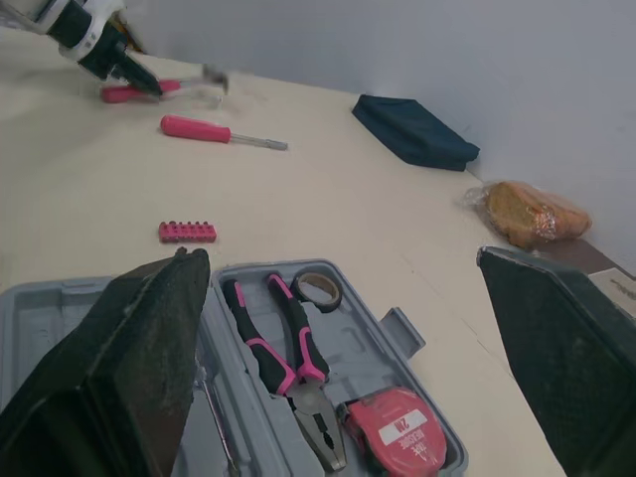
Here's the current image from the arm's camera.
Compare the depth of pixel (114, 100) and pixel (472, 120); which is closer to the camera? Answer in JSON.

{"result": "pixel (114, 100)"}

I'd like the distance from the camera to pixel (176, 125). Report lengths in inches. Answer in JSON.

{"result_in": 18.7}

Report the depth value at pixel (404, 249). Report lengths in inches. Answer in JSON.

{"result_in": 18.7}

How far back from the lens is pixel (183, 234) in inches? Answer in JSON.

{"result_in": 13.4}

Is it pixel (580, 200) or pixel (60, 308) that's farther from the camera? Answer in JSON.

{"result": "pixel (580, 200)"}

